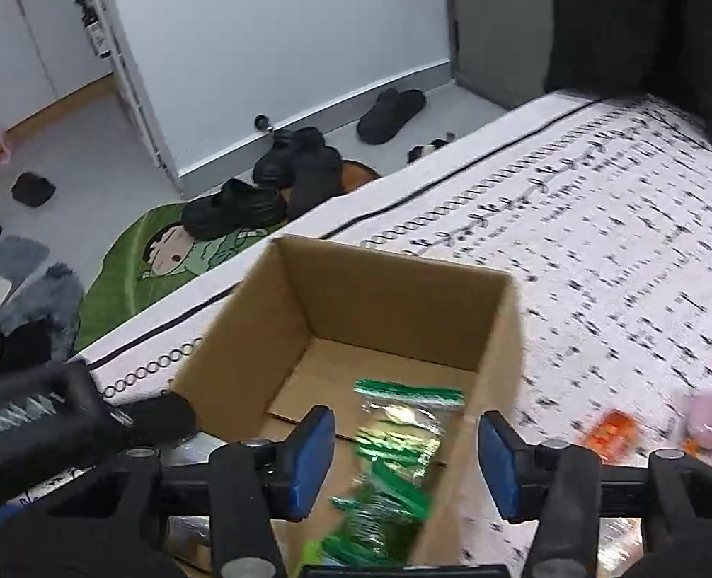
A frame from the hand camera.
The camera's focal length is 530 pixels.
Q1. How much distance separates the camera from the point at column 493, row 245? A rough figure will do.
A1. about 41 centimetres

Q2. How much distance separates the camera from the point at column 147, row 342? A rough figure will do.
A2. about 41 centimetres

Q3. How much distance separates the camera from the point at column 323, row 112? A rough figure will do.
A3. about 143 centimetres

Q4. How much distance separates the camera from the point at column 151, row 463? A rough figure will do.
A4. about 9 centimetres

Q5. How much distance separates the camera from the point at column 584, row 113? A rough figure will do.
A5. about 50 centimetres

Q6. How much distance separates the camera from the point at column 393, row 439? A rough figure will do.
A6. about 28 centimetres

